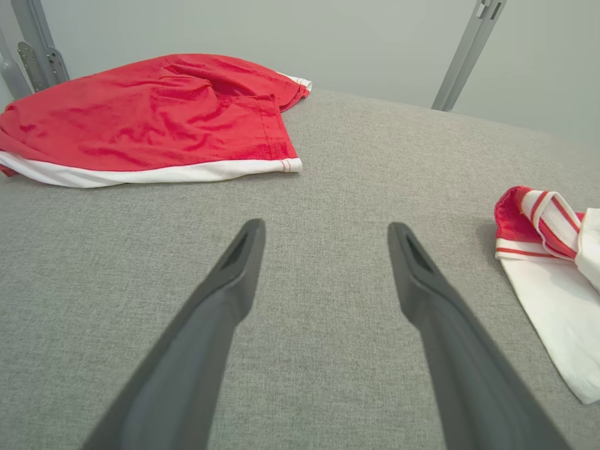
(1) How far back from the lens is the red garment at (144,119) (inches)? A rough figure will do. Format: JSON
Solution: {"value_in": 12}
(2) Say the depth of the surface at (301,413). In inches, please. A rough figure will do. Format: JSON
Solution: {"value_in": 7}
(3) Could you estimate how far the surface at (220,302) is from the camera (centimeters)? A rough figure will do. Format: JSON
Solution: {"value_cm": 8}
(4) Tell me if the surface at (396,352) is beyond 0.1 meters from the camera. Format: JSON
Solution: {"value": true}
